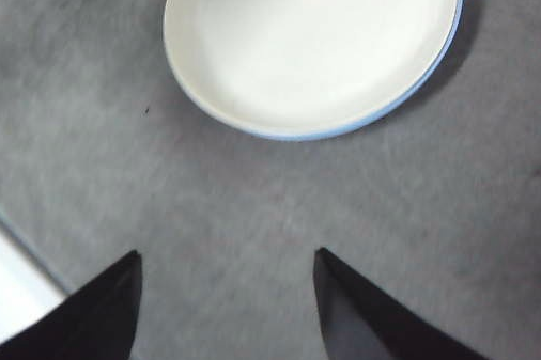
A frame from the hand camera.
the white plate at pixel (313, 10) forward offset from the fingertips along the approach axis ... 0.275 meters
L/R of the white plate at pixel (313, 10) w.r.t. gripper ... Right
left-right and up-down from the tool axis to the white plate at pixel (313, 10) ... 0.066 meters to the right; 0.039 meters up
